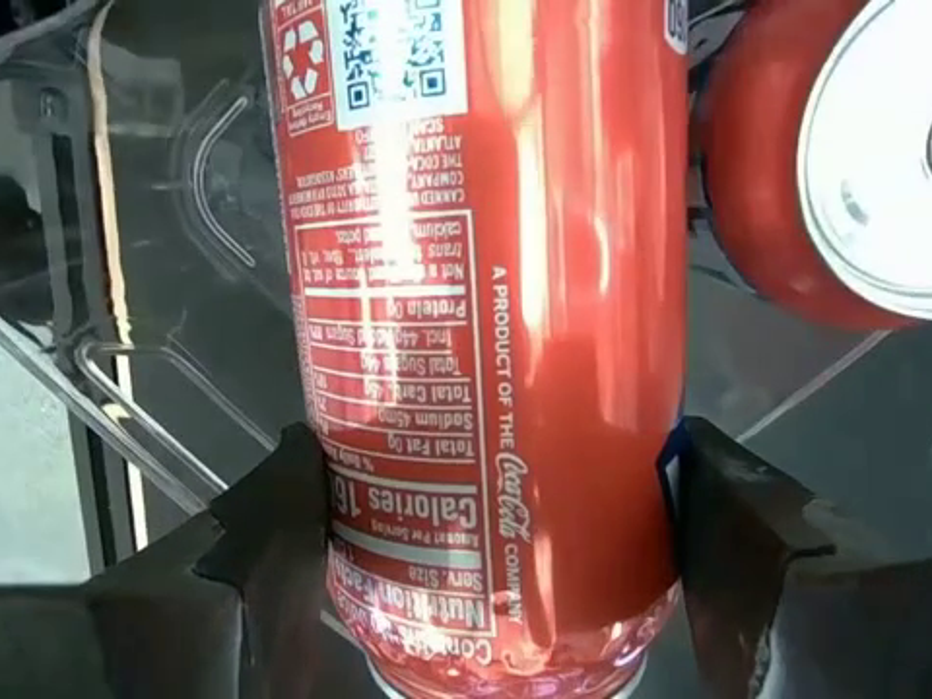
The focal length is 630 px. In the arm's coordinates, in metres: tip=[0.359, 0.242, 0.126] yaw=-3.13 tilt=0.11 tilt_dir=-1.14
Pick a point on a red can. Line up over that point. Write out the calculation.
Red can: at (482, 115)
Going straight down, the gripper lands at: (466, 458)
Gap right in the image ≈ 0.000 m
Gap up in the image ≈ 0.053 m
Image right, in the arm's axes = (cos(yaw), sin(yaw)) = (cos(-3.13), sin(-3.13)) = (-1.000, -0.012)
Image up, in the arm's axes = (-sin(yaw), cos(yaw)) = (0.012, -1.000)
Move = gap right × image right + gap up × image up = 0.000 × (-1.000, -0.012) + 0.053 × (0.012, -1.000) = (0.001, -0.053) m
Target = tip + move = (0.359, 0.242) + (0.001, -0.053) = (0.360, 0.189) m
Length of the move = √(0.001² + (-0.053)²) = 0.053 m
Lined up to begin with (within 0.02 m)? 0.053 ≥ 0.02, so no
